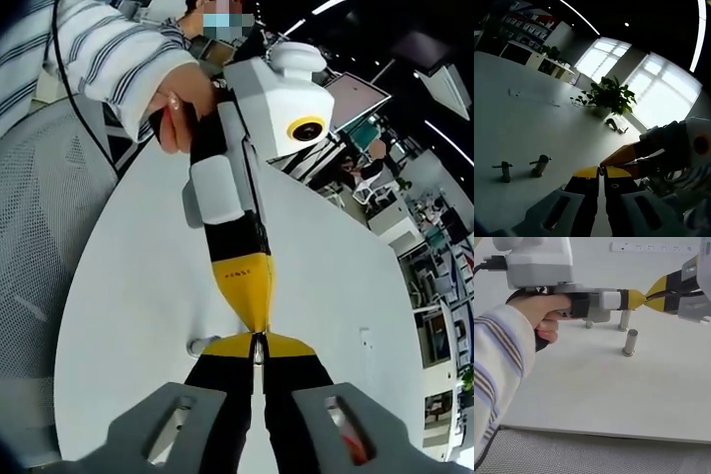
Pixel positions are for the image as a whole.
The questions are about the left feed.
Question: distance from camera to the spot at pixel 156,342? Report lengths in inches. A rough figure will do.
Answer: It's 8 inches away.

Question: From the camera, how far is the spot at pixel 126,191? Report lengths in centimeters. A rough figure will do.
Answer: Around 30 centimeters.

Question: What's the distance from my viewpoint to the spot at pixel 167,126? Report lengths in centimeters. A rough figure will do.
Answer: 14 centimeters from the camera.

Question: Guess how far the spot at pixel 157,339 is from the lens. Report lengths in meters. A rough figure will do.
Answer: Estimated at 0.21 meters.

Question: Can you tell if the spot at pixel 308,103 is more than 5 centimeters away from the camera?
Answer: yes

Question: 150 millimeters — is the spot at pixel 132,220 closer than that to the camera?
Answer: no

